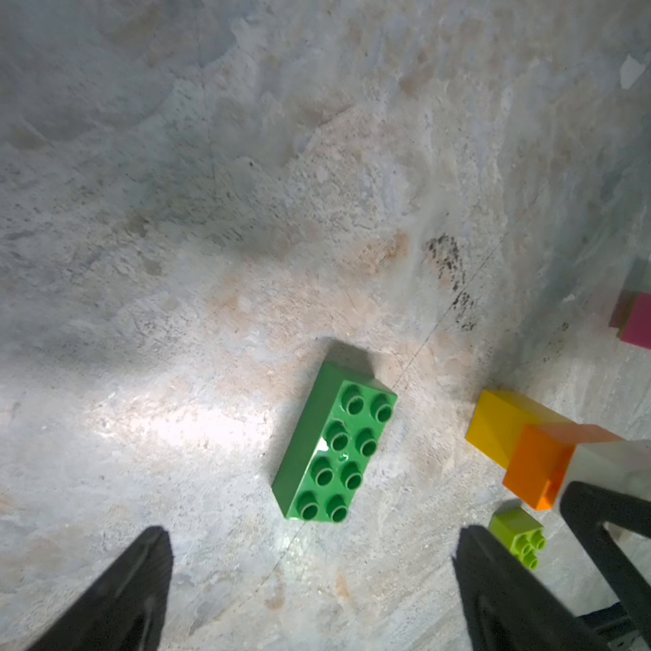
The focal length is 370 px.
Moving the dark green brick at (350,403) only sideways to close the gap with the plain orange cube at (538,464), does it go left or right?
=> right
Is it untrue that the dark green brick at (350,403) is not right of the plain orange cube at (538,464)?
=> no
